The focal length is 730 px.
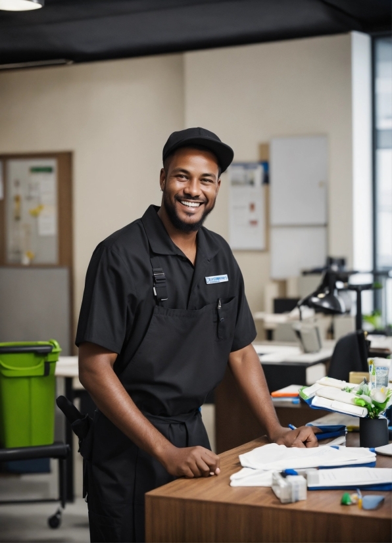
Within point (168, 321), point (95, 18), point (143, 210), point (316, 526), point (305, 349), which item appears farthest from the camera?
point (143, 210)

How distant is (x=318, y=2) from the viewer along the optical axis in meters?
5.40

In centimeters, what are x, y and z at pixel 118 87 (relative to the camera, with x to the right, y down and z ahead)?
(-76, -179, 712)

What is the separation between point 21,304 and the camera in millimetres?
7109

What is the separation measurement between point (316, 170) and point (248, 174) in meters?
0.60

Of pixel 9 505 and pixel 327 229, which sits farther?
pixel 327 229

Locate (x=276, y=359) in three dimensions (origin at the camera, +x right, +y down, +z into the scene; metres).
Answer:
(0.41, 0.45, 3.73)

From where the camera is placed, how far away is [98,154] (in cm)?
717

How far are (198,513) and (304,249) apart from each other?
4954 millimetres

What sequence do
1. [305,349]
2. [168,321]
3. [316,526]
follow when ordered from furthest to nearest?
[305,349] > [168,321] > [316,526]

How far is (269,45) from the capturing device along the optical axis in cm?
632

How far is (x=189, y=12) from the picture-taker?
555 cm

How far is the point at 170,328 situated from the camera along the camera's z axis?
1.95 m

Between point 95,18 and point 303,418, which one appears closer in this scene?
point 303,418

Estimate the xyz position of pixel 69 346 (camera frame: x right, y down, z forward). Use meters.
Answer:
(-1.22, 0.72, 7.04)

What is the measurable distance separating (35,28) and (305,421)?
408cm

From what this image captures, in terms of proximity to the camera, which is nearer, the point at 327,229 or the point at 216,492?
the point at 216,492

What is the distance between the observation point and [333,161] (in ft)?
20.4

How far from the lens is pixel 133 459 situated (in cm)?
196

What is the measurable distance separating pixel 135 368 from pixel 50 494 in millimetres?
2806

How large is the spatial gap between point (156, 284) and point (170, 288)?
54mm

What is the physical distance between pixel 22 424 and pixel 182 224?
2.08 metres

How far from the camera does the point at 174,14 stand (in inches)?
220
